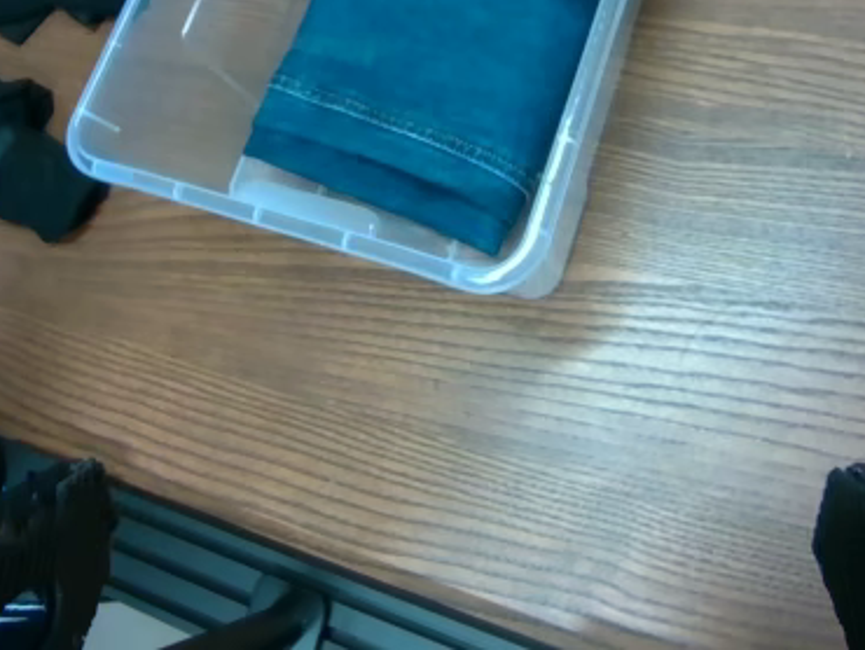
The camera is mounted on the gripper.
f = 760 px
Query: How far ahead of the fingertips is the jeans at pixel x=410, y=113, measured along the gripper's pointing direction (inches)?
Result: The jeans at pixel x=410, y=113: 14.0 inches.
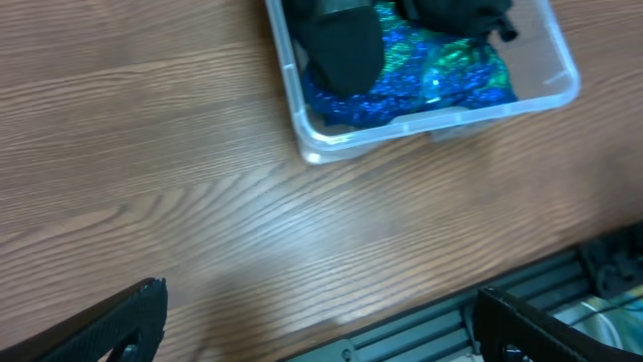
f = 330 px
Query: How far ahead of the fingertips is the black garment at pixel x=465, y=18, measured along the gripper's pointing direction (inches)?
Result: The black garment at pixel x=465, y=18: 10.5 inches.
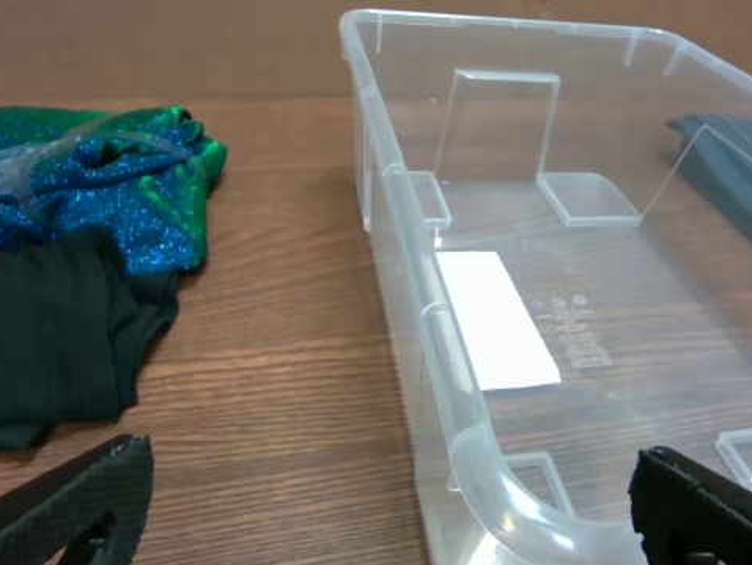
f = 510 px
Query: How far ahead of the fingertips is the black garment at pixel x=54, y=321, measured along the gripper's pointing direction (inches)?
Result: The black garment at pixel x=54, y=321: 6.0 inches.
